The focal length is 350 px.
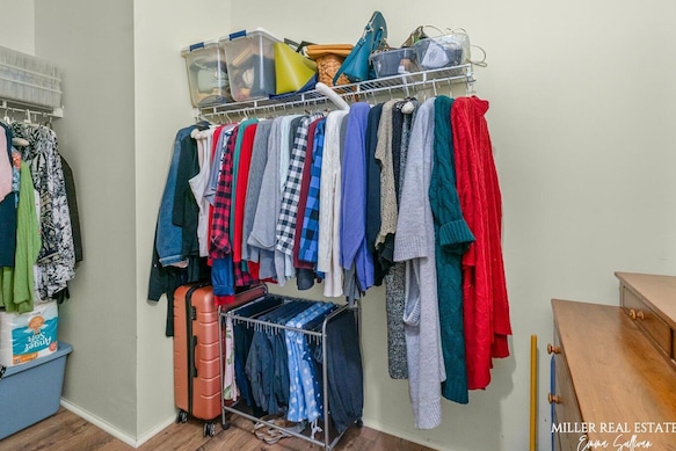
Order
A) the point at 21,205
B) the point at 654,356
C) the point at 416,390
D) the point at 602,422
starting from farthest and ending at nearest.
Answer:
the point at 21,205 > the point at 416,390 > the point at 654,356 > the point at 602,422

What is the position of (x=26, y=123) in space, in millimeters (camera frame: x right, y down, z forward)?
(-1611, -528, 1752)

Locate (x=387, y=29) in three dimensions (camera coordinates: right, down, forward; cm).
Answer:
(25, -99, 175)

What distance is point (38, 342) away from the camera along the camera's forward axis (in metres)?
1.79

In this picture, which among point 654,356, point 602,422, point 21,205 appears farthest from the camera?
point 21,205

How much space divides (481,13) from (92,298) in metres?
2.39

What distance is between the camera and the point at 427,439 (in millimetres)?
1750

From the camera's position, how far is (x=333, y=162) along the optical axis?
1.37 metres

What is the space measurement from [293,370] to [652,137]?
1.72 meters

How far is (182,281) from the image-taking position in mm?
1872

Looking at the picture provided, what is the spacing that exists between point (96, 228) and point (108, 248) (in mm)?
138

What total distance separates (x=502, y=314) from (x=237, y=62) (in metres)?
1.69

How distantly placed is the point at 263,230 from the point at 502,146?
1087 mm

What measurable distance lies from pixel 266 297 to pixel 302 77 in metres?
1.24

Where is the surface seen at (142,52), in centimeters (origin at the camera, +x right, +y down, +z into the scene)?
(-95, -84, 165)

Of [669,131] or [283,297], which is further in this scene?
[283,297]

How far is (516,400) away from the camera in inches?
61.6

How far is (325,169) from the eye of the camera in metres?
1.37

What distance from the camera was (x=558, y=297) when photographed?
1.49 metres

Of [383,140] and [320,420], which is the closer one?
[383,140]

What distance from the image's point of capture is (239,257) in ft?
5.09

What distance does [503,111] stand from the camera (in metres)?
1.53

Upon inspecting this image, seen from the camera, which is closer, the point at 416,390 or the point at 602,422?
the point at 602,422
